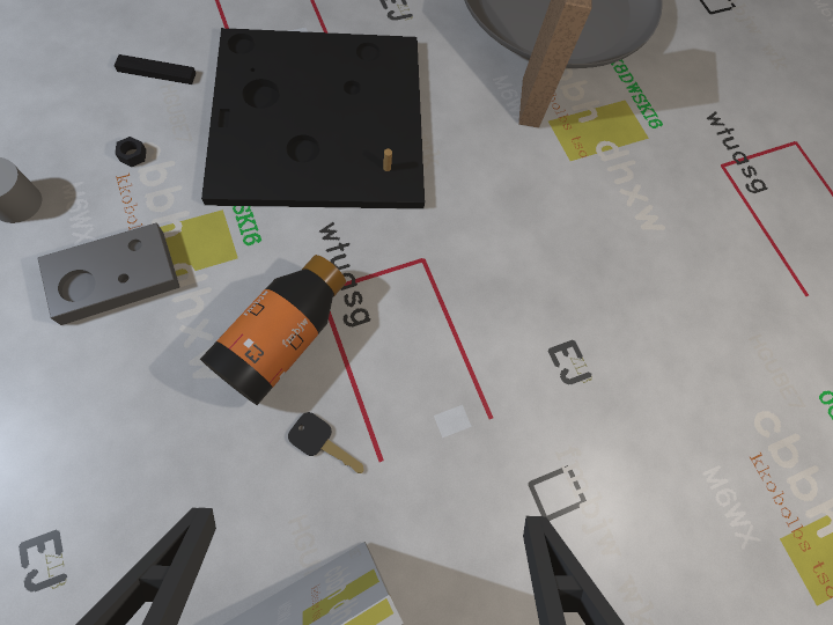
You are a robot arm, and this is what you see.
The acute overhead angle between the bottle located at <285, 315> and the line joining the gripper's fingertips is 55°.
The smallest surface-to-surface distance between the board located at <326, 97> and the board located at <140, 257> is 0.04 m.
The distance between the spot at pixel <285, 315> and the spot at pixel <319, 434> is 0.09 m.
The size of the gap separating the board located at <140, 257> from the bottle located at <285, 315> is 0.06 m.
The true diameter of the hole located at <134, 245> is 0.01 m.
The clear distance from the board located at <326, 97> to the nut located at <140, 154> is 0.05 m.
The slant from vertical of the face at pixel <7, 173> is 90°.
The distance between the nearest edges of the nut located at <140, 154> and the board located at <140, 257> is 0.06 m.
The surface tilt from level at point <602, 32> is 0°.
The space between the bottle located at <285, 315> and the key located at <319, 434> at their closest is 0.03 m.
